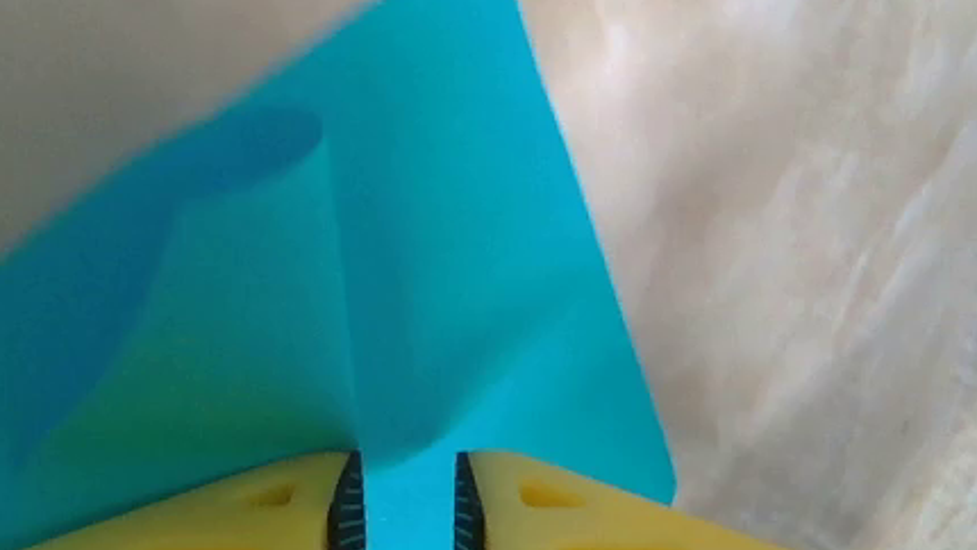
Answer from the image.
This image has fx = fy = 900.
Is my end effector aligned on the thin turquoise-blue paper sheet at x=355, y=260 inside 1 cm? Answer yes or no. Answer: No
